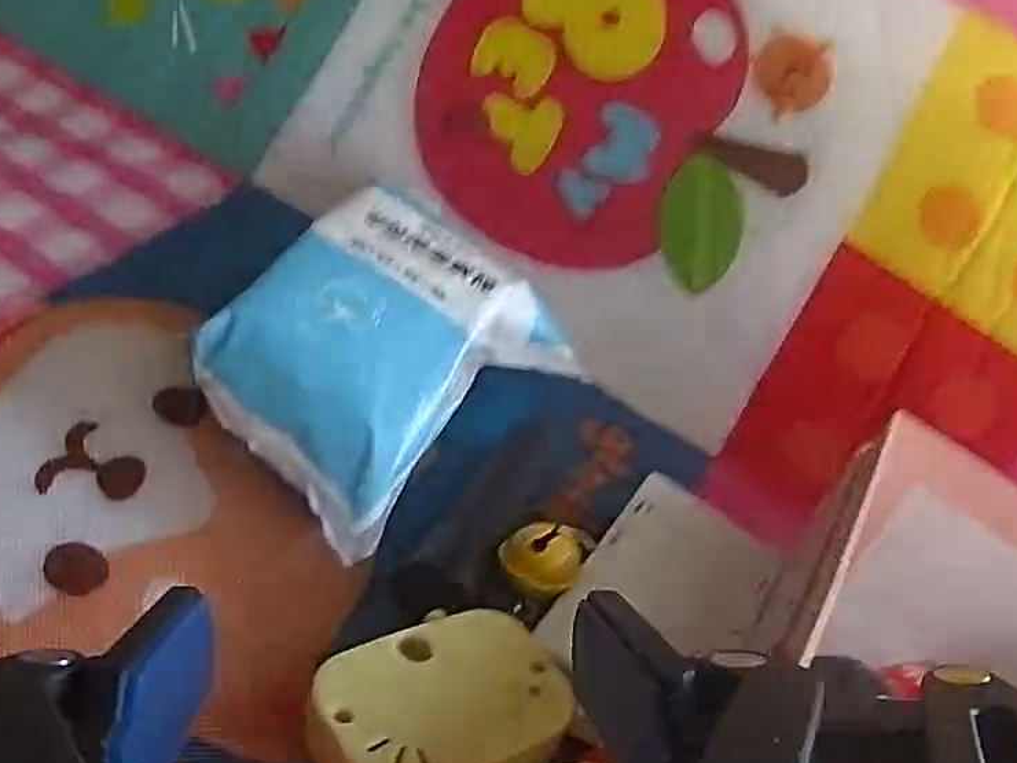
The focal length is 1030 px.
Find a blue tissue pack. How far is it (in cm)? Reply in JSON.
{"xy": [360, 376], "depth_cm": 26.3}
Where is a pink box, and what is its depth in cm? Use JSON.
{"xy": [1008, 554], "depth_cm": 24.5}
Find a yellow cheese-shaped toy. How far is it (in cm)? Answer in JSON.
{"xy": [439, 710], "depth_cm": 20.5}
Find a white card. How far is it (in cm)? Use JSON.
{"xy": [676, 580], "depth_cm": 26.0}
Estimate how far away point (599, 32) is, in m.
0.35
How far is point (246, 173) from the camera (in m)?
0.39
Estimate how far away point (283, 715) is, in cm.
22.7
